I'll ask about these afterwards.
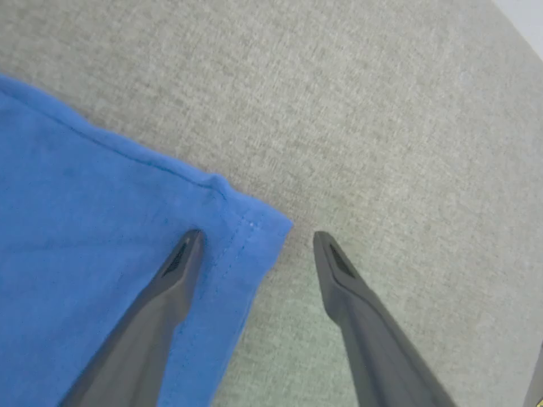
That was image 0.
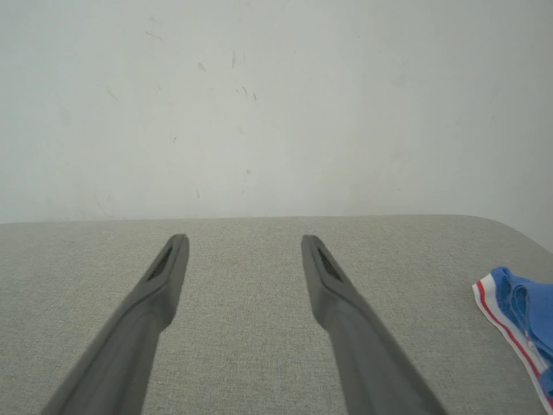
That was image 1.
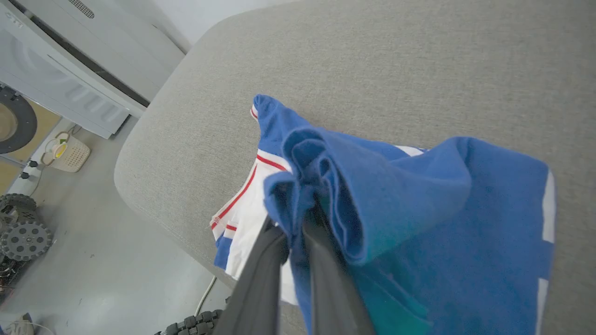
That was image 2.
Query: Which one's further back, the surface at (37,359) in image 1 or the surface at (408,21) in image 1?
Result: surface at (408,21) in image 1
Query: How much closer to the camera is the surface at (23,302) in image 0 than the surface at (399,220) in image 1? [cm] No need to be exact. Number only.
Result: 39
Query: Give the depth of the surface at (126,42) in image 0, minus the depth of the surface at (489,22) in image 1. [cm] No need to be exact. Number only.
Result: -39
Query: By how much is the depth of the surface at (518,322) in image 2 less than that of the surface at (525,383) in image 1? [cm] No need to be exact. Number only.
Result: 9
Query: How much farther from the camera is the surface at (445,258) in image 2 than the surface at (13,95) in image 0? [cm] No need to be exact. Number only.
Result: 8
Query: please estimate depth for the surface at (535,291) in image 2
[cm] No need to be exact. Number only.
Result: 14
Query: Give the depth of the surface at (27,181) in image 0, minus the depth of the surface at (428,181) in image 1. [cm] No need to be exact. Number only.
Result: -54
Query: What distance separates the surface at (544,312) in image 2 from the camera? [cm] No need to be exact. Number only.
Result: 13
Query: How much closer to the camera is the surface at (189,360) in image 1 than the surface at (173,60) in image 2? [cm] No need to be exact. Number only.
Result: 81
